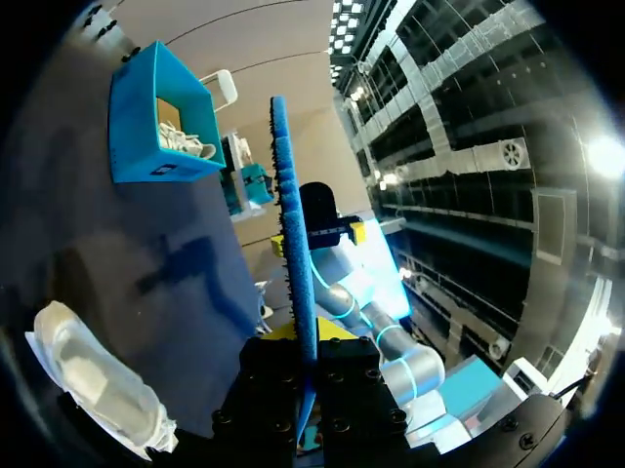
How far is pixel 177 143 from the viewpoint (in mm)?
382

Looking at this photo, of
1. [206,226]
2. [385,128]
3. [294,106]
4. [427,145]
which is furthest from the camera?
[385,128]

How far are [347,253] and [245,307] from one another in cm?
53.4

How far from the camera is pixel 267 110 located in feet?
7.305

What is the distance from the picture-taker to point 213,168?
543 mm

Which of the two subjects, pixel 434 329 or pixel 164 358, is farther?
pixel 434 329

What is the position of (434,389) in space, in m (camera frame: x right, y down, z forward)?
(0.295, 0.360, 0.328)

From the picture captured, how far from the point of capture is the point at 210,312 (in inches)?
20.61

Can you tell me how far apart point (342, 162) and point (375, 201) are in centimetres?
481.5

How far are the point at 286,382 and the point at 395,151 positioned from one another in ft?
20.502

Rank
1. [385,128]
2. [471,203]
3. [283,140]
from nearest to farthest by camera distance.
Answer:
[283,140]
[471,203]
[385,128]

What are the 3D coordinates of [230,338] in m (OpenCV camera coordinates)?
(-0.259, 0.325, 0.582)

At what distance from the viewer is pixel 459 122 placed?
9.269 ft

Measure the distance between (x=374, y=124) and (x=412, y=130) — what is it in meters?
1.598

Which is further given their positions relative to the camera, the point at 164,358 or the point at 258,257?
the point at 258,257

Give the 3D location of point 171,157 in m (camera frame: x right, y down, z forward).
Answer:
(-0.265, -0.156, 0.306)

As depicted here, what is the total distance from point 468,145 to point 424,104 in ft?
4.520

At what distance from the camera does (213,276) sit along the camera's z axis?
618mm

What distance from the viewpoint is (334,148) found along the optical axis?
2.347 metres

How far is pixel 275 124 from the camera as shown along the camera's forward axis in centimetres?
7.7

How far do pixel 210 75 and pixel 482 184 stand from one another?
4.768m

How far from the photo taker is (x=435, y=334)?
17.338 ft

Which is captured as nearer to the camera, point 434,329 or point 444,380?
point 444,380
